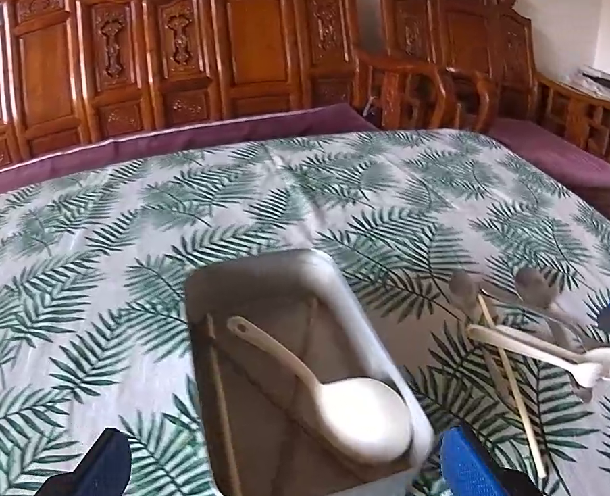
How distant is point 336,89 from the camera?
136.7cm

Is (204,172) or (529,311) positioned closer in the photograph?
(529,311)

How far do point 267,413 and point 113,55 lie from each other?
1299 millimetres

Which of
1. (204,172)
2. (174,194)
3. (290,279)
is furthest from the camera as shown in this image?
(204,172)

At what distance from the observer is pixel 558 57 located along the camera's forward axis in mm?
1554

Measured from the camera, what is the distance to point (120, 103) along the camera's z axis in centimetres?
120.3

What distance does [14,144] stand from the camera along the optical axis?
3.716 feet

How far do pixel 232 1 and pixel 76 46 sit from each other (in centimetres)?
52.1

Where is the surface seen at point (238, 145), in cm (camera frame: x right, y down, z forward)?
(-11.6, -18.6, 72.7)

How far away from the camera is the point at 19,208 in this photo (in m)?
0.572

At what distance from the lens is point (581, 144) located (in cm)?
128.7

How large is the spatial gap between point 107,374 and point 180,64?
1181 mm

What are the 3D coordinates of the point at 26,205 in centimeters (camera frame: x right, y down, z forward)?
(-45.6, -9.0, 57.7)

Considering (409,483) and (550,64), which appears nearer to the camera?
(409,483)

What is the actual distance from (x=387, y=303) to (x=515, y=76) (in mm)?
1574

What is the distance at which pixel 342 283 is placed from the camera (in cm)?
31.3

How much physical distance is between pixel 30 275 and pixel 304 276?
1.075 ft

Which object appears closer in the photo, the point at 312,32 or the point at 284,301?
the point at 284,301

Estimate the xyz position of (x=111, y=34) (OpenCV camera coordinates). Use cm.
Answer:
(-60.8, -72.5, 112.4)

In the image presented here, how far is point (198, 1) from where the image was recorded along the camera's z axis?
1.162 meters

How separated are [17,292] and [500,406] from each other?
49.3 cm

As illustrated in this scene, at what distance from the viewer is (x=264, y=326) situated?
0.341m

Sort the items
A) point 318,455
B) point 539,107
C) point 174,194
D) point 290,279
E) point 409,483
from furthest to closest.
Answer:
1. point 539,107
2. point 174,194
3. point 290,279
4. point 318,455
5. point 409,483
